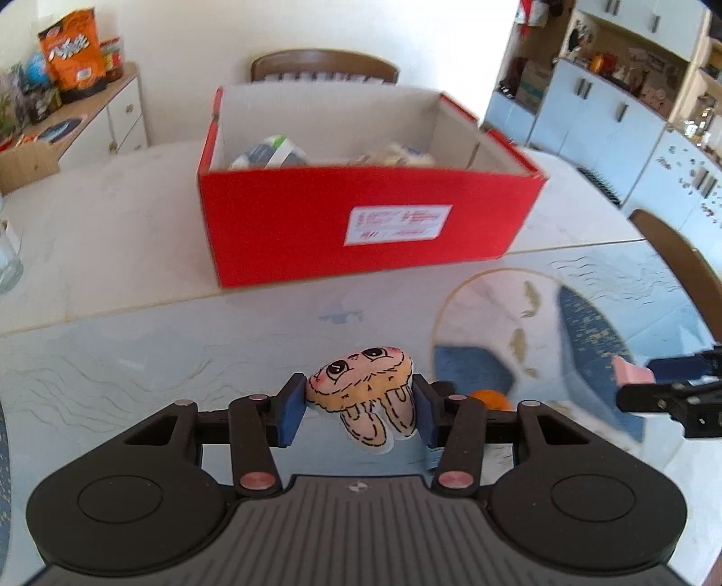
When the surface at [390, 18] and the surface at [232, 316] are compared by camera distance, the farther is the surface at [390, 18].
When the surface at [286, 406] and the surface at [137, 419] are compared by camera distance, the farther is the surface at [137, 419].
When the surface at [527, 350] and the surface at [338, 94] are compared by camera distance, the farther is the surface at [338, 94].
A string stretched from the surface at [390, 18] to the surface at [444, 321] would measure 108.2 centimeters.
